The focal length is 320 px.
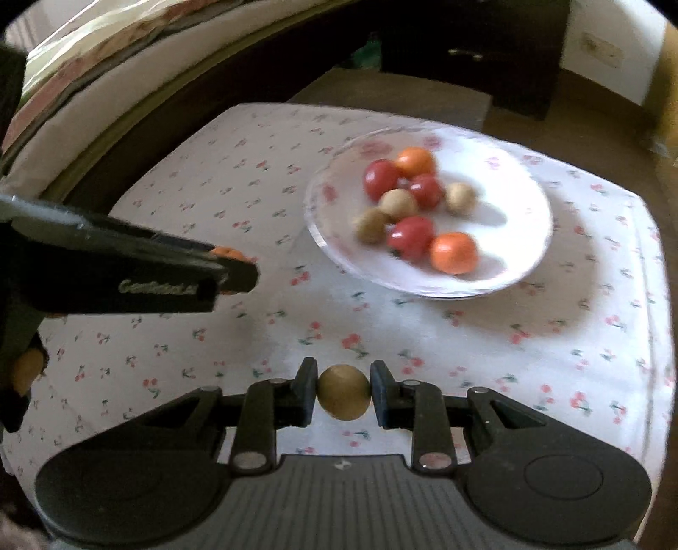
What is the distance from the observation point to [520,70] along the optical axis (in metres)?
0.627

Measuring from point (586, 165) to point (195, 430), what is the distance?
1.007 meters

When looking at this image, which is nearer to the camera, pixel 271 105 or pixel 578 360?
pixel 578 360

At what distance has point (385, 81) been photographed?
1.341 feet

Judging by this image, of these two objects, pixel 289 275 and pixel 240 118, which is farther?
pixel 240 118

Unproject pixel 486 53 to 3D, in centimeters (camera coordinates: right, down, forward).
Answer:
(41.5, -69.0, 63.6)

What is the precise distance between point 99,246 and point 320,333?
0.155 metres

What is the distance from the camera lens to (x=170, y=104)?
337mm

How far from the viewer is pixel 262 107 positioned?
1.276 ft

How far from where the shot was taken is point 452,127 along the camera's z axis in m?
0.315

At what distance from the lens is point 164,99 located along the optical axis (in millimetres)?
338

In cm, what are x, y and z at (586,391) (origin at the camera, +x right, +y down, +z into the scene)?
(16.7, 6.7, 16.0)

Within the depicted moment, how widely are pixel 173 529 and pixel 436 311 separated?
197mm

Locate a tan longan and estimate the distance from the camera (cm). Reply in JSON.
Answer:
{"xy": [343, 392], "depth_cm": 11.9}

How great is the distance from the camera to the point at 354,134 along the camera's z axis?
1.054 feet

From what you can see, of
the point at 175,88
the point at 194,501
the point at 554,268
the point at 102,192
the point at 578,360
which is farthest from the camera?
the point at 175,88

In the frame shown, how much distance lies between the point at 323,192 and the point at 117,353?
0.223m

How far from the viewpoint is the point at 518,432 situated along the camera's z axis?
0.061 metres
